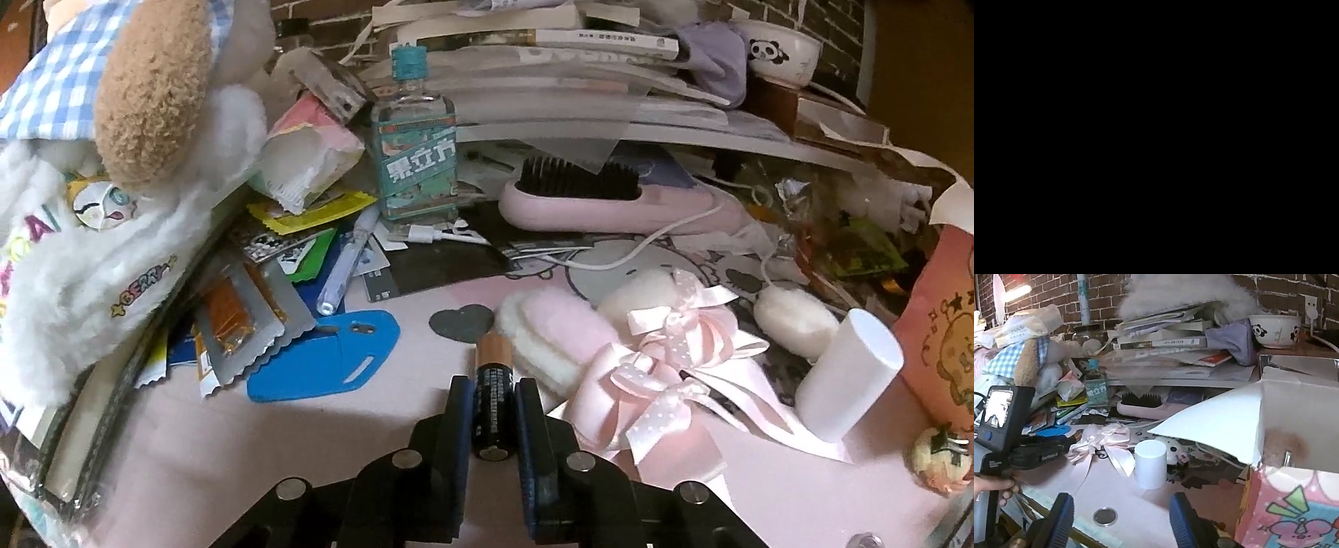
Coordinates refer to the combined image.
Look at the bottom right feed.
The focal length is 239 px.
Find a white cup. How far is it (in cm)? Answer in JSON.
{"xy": [1150, 464], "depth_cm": 27.9}
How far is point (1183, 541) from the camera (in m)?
0.09
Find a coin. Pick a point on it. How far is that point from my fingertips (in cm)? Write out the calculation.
Where the fingertips would meet: pixel (1124, 501), depth ≈ 12.9 cm
Coin: pixel (1104, 516), depth ≈ 26.6 cm
Forward = object depth - fingertip depth = 26.6 - 12.9 = 13.7 cm
Right of the fingertips ≈ -2.2 cm
Down from the fingertips ≈ 5.7 cm
Total distance = sqrt(forward^2 + right^2 + down^2) = sqrt(13.7^2 + (-2.2)^2 + 5.7^2) = 15.0 cm
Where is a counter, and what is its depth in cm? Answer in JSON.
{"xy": [1123, 495], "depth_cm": 29.7}
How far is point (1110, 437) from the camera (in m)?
0.37
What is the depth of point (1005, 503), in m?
0.30
